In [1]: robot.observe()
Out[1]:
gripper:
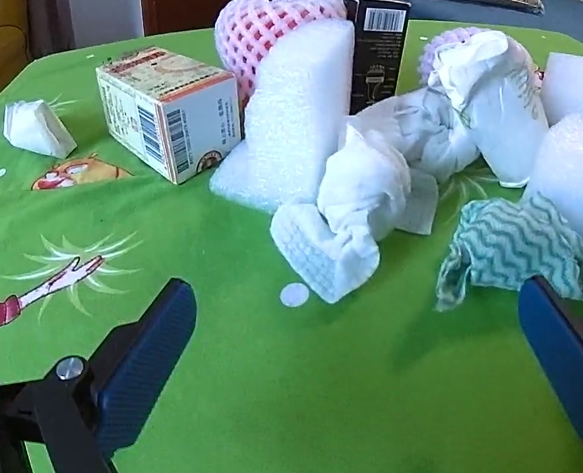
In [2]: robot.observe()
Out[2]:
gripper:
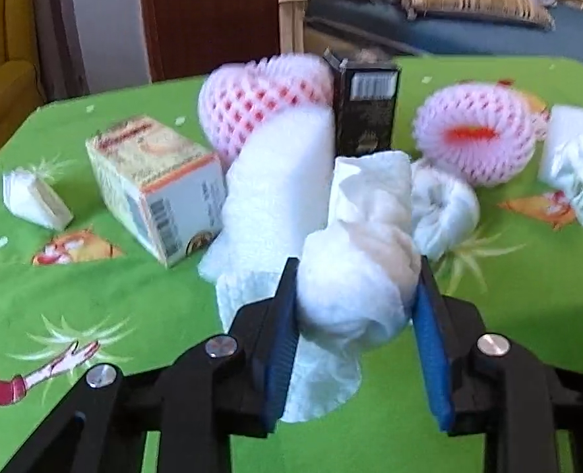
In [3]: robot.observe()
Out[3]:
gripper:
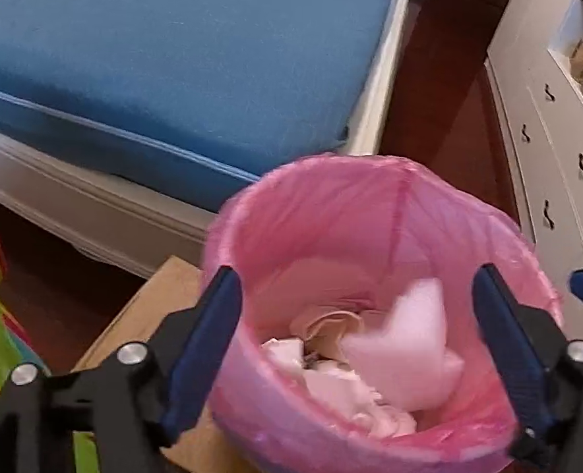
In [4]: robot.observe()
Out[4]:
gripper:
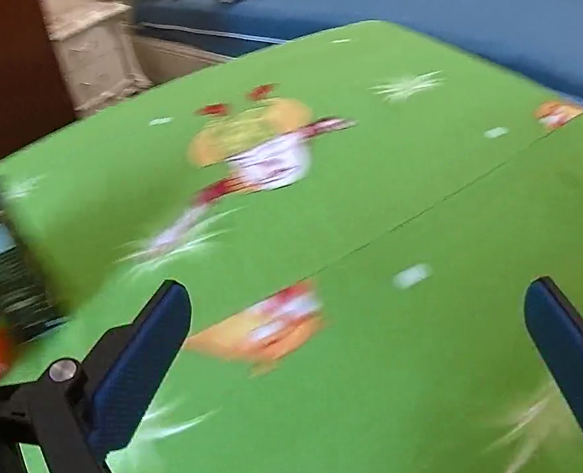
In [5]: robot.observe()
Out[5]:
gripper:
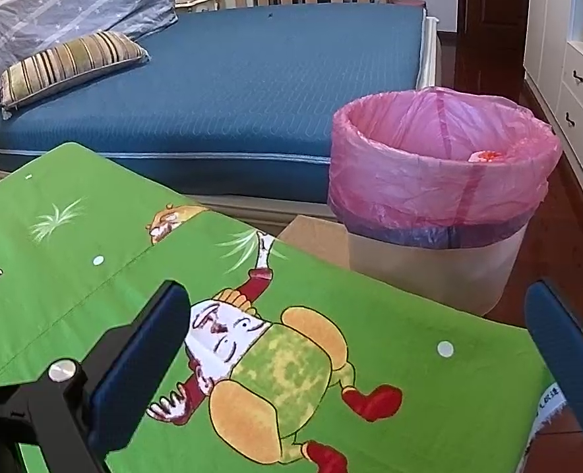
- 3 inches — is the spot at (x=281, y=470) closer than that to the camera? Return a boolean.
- False
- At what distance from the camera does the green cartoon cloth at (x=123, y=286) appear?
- About 11.0 inches.
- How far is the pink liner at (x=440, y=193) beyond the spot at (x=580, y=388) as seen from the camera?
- About 9.8 inches.
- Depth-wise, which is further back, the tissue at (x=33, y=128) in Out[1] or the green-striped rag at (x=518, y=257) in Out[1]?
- The tissue.
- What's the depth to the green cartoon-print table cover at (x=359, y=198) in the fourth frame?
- About 9.1 inches.
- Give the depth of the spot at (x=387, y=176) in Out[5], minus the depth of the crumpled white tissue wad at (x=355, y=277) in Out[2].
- 9.2 inches.
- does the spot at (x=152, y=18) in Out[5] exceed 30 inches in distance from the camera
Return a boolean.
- True
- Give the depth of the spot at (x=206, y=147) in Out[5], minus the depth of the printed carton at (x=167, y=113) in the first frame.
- 24.0 inches.
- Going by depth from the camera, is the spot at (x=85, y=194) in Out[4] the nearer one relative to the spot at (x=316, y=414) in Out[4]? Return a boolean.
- False
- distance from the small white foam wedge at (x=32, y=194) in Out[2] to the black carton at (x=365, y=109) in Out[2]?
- About 9.1 inches.
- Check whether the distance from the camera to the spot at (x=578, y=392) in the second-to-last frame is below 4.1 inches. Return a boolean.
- True
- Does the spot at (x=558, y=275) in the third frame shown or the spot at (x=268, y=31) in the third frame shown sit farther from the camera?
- The spot at (x=558, y=275) in the third frame shown.
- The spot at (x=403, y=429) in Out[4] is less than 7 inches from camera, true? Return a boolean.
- True
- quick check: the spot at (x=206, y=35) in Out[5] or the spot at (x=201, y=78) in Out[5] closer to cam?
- The spot at (x=201, y=78) in Out[5].
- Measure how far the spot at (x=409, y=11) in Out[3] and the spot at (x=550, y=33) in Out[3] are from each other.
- About 68.6 inches.
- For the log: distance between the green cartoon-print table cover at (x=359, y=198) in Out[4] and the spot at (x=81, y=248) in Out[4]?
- About 7.0 inches.
